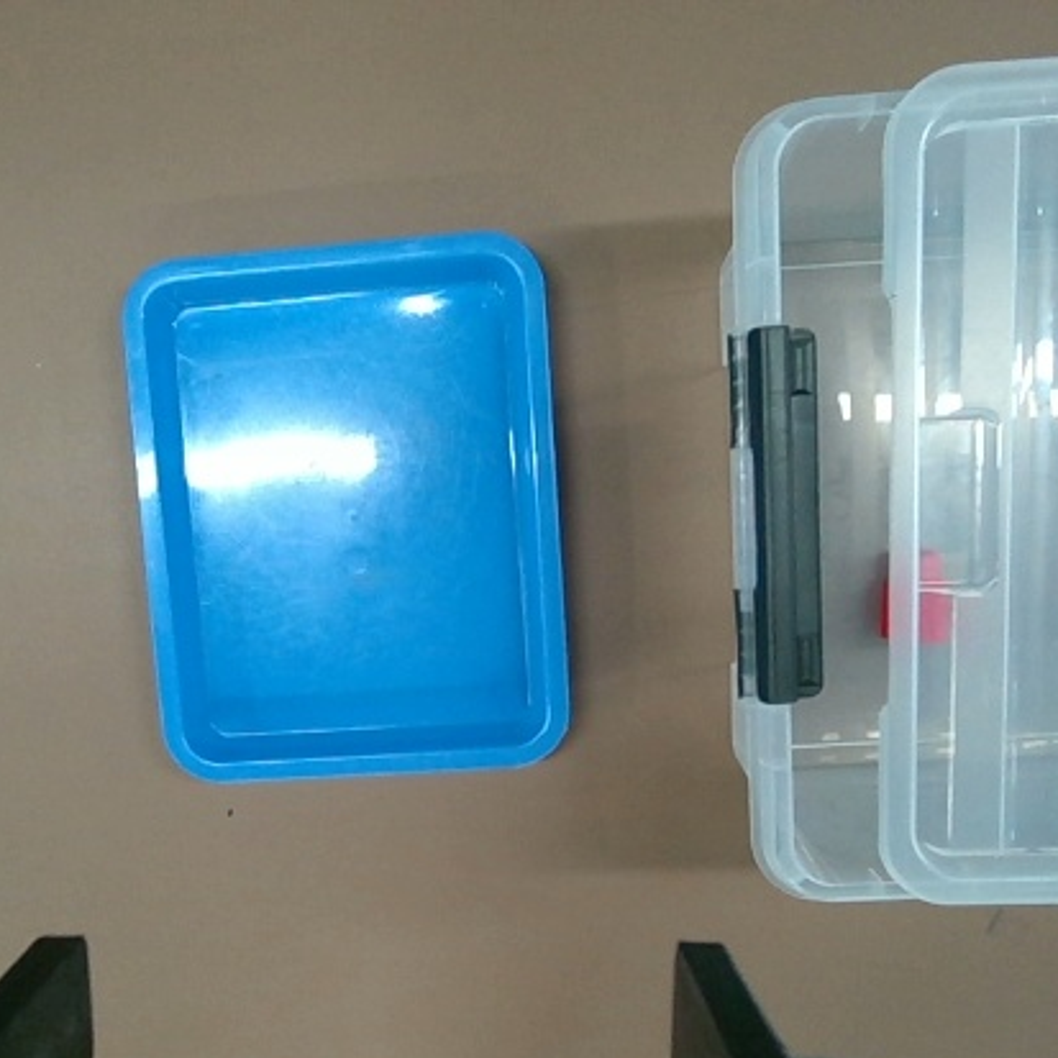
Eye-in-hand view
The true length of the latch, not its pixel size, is 17.8 centimetres.
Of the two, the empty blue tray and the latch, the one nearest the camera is the latch.
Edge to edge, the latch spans 3.8 centimetres.
